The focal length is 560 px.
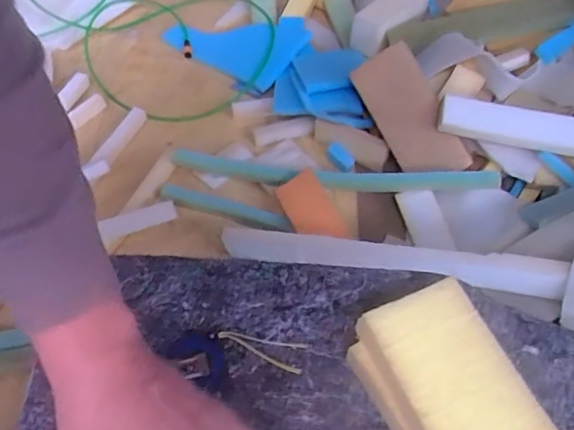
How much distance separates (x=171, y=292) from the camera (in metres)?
0.509

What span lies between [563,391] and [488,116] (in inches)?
32.27

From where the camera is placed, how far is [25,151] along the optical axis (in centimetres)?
32.3

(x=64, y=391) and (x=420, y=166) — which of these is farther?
(x=420, y=166)

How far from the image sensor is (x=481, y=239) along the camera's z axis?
4.233 ft

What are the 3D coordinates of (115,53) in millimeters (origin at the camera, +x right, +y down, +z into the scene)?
(-515, -485, 1687)

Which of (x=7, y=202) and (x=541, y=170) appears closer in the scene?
(x=7, y=202)

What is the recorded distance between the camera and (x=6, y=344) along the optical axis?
3.693 ft

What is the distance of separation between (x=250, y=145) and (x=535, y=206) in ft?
2.272

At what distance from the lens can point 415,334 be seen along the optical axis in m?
0.408

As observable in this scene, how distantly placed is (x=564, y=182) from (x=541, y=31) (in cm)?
37.1

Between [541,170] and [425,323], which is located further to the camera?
[541,170]

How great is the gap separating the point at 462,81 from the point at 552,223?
379 millimetres

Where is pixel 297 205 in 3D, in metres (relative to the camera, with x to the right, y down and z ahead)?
(0.025, -0.023, 1.326)

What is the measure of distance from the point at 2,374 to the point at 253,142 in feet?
2.521

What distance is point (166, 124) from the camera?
1.485 m

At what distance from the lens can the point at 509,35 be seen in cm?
133.8

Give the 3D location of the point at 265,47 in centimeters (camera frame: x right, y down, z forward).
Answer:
(-5.8, -45.5, 152.3)

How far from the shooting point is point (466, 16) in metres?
1.350

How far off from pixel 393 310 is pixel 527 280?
0.705 metres

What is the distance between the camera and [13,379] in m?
1.129

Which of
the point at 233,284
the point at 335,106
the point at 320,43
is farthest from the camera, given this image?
the point at 320,43

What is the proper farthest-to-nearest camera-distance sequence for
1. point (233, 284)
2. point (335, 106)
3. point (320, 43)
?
point (320, 43), point (335, 106), point (233, 284)
